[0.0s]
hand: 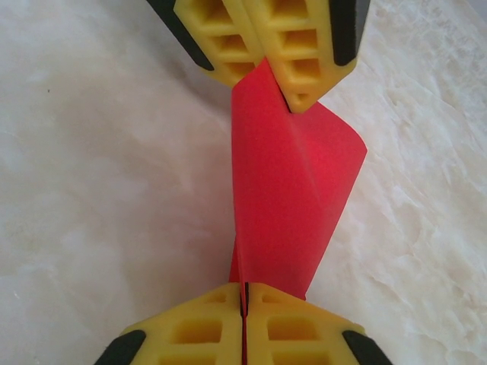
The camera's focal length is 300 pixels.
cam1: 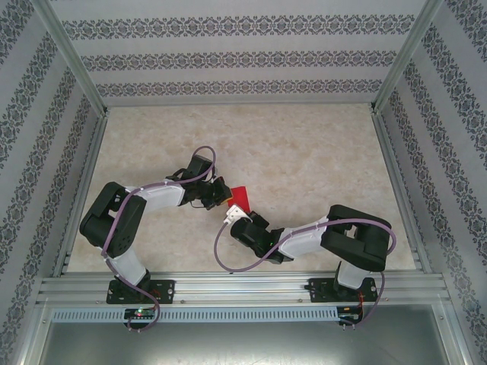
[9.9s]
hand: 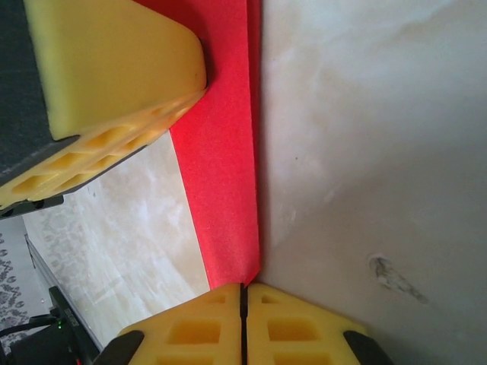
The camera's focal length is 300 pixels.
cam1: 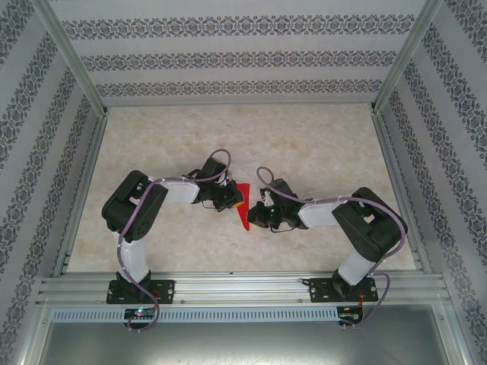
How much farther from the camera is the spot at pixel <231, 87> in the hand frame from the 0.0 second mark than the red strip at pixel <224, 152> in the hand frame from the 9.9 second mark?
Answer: 2.1 centimetres
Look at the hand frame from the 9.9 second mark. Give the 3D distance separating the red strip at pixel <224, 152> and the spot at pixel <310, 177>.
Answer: 2.7 centimetres
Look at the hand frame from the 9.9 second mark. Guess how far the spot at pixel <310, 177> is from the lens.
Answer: 6.8 centimetres
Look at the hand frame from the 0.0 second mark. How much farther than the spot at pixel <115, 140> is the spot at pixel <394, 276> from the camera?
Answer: 3.9 centimetres
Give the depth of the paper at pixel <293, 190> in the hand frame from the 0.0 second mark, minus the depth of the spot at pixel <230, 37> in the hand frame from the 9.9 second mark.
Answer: 3.7 centimetres
